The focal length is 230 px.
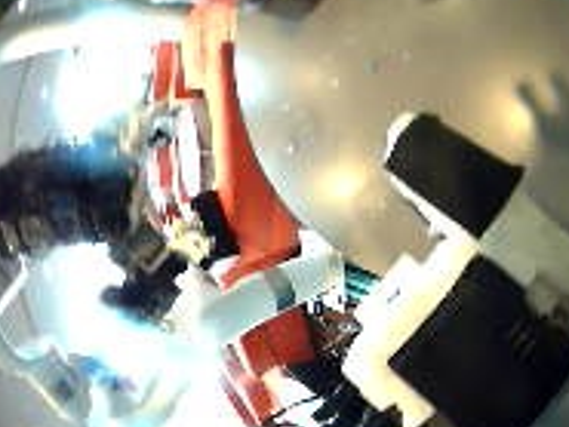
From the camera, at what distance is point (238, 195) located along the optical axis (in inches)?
43.34

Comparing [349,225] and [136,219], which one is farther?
[349,225]

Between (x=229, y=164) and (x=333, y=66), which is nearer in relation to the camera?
(x=333, y=66)

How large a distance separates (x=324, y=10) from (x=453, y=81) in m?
0.244

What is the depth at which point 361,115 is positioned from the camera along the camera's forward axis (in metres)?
0.294

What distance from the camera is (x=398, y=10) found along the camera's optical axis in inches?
8.09

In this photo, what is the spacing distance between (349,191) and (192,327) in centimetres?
32.4

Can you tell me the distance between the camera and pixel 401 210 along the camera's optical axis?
0.902ft

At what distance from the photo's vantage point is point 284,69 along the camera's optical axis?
40.3 cm

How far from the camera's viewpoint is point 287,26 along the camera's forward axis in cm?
36.7

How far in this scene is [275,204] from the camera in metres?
1.246

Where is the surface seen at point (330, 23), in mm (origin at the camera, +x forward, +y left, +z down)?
(291, -65, -296)

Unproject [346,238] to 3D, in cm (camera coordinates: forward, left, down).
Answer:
(36.8, -9.9, 4.0)

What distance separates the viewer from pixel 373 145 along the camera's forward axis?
0.952 ft

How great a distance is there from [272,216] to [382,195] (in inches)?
39.37

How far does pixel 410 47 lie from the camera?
0.694ft

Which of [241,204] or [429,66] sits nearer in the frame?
[429,66]

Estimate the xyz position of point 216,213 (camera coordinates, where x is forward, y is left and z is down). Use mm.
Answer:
(1188, 351, 0)

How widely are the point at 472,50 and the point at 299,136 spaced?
30.0 centimetres

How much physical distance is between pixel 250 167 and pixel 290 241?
23.12 inches

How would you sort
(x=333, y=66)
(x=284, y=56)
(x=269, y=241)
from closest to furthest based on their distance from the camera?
(x=333, y=66) → (x=284, y=56) → (x=269, y=241)

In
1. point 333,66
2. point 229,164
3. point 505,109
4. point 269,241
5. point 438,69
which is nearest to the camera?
point 505,109

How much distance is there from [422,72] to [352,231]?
9.59 inches
